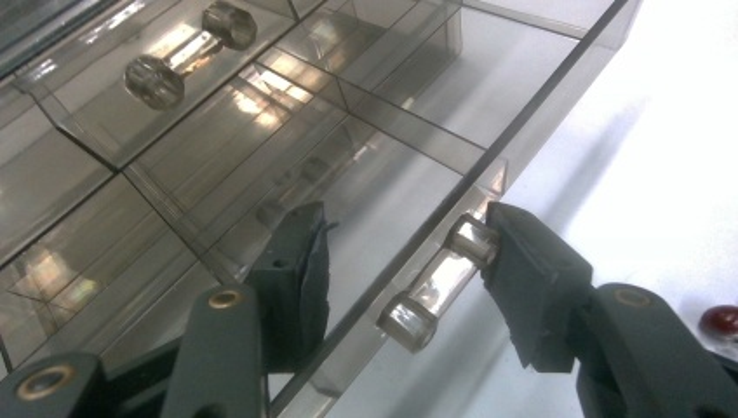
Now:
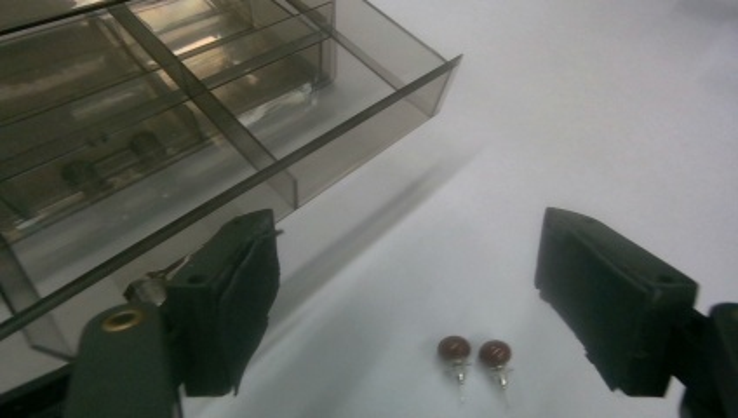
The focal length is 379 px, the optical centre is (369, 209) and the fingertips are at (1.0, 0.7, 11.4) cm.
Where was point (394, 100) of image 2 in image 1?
[582, 49]
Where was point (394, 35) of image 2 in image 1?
out of view
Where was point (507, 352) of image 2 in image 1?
out of view
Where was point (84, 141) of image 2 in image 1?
[272, 183]
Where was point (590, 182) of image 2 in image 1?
out of view
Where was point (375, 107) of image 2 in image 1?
[566, 63]
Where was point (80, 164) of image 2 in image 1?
[269, 204]
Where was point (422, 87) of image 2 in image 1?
[608, 24]
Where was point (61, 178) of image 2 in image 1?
[258, 222]
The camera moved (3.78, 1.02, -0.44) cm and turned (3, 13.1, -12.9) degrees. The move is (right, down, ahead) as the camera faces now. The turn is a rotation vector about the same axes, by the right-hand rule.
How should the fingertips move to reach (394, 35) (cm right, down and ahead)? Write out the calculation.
In image 1: out of view, so can't triangulate
Estimated depth ≈ 15.0 cm
Right of the camera = (x - centre x) * depth / focal length = (394 - 369) * 15.0 / 379 = 1.0 cm
Down from the camera = (y - centre y) * depth / focal length = (35 - 209) * 15.0 / 379 = -6.9 cm
Offset = (right, down, depth) - fingertips = (1.0, -6.9, 15.0) - (1.0, 0.7, 11.4) = (0.0, -7.6, 3.6) cm
Between the fingers? no
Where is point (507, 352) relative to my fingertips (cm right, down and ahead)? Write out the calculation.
In image 1: out of view, so can't triangulate
Estimated depth ≈ 13.2 cm
Right of the camera = (x - centre x) * depth / focal length = (507 - 369) * 13.2 / 379 = 4.8 cm
Down from the camera = (y - centre y) * depth / focal length = (352 - 209) * 13.2 / 379 = 5.0 cm
Offset = (right, down, depth) - fingertips = (4.8, 5.0, 13.2) - (1.0, 0.7, 11.4) = (3.8, 4.3, 1.8) cm
Between the fingers? no
